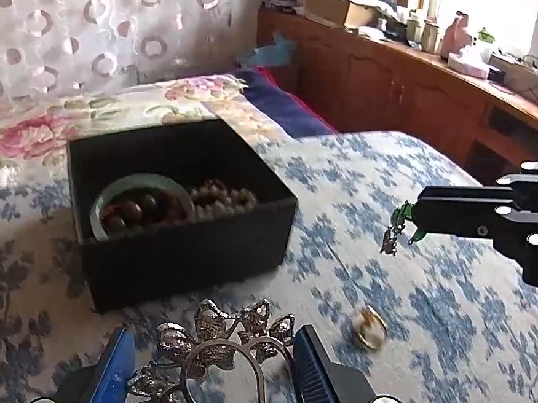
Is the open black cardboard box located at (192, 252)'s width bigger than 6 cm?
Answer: yes
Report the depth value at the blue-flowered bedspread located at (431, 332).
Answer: 8.5 in
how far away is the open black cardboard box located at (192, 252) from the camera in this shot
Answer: 8.4 in
